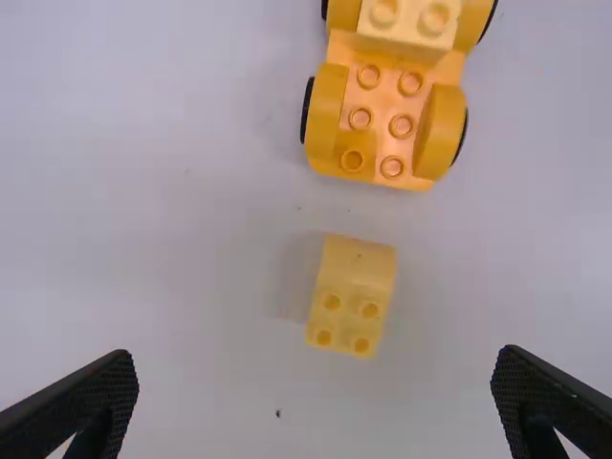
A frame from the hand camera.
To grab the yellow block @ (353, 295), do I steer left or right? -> Right, that's it.
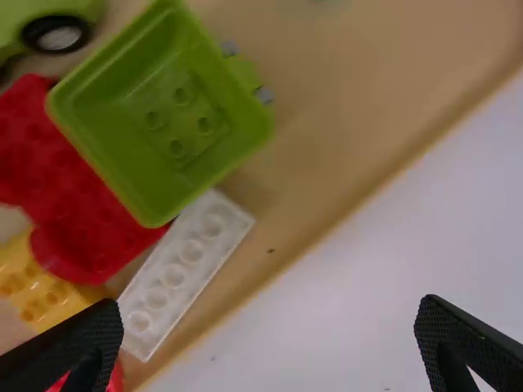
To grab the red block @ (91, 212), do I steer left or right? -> Left, that's it.
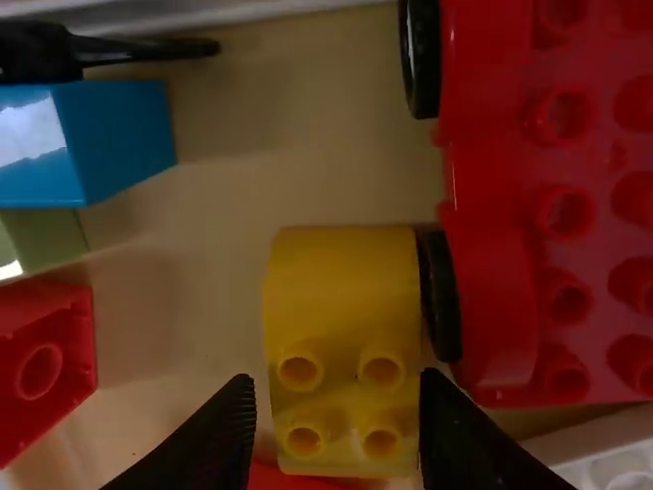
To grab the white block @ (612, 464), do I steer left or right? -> Right, that's it.
